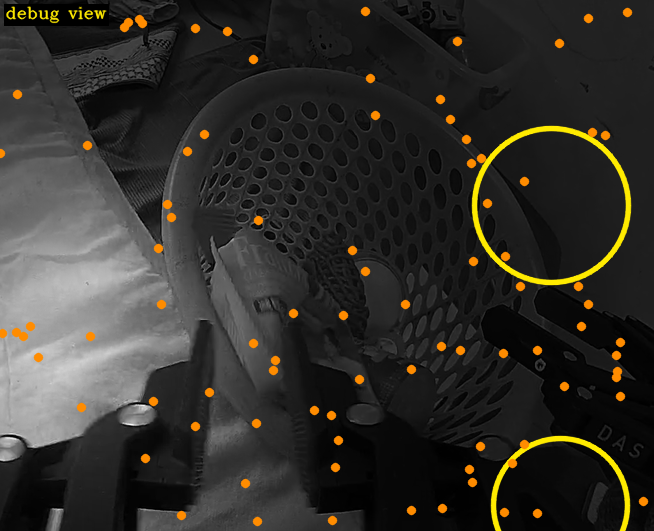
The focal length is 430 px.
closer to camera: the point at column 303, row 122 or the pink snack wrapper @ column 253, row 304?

pink snack wrapper @ column 253, row 304

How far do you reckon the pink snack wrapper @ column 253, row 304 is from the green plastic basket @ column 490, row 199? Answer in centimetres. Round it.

24

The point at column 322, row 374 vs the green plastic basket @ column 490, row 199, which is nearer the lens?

point at column 322, row 374

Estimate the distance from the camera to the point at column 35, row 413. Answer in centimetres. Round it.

13

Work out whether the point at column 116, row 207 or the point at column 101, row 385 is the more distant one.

point at column 116, row 207

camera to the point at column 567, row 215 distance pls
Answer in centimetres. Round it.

81

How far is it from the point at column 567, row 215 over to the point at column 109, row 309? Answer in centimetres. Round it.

89

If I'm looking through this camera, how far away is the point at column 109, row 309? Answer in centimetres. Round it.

16

